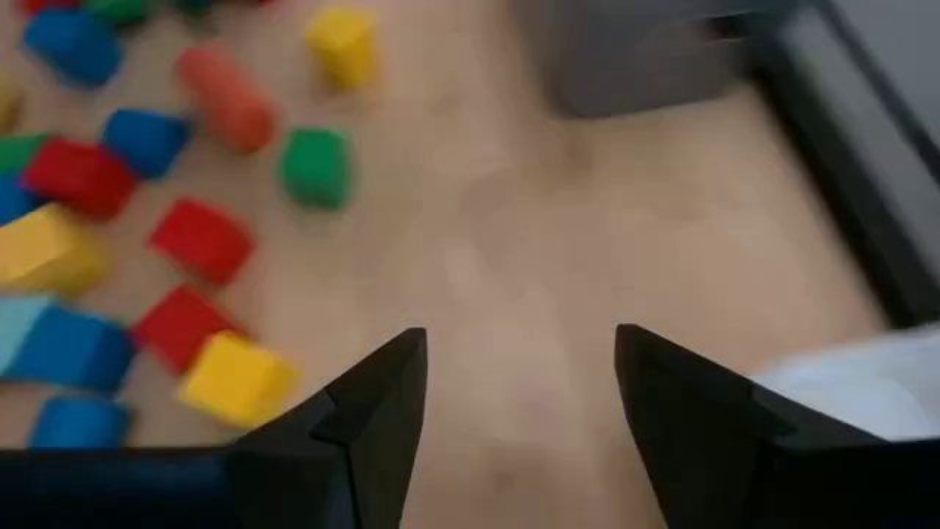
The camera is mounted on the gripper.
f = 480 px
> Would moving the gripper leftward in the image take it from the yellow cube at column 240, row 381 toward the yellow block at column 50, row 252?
yes
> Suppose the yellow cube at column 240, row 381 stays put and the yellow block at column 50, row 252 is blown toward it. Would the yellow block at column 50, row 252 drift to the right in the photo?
yes
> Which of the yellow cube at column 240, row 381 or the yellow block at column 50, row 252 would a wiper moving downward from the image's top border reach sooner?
the yellow block
